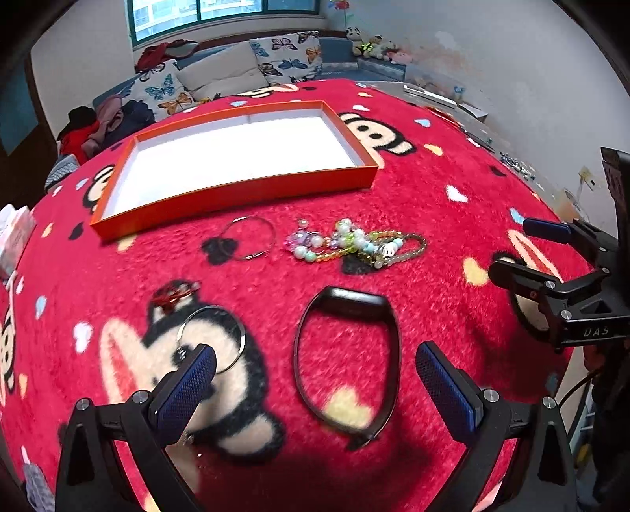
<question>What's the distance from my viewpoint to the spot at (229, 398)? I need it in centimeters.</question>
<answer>12.9</answer>
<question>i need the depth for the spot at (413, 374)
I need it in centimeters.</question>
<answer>14.3</answer>
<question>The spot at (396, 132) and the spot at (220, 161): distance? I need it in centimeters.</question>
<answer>25.8</answer>
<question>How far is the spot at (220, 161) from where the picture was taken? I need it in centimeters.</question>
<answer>24.9</answer>
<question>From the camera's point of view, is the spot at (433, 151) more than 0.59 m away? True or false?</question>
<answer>False.</answer>
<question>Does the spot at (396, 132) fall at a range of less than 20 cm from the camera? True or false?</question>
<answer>False.</answer>
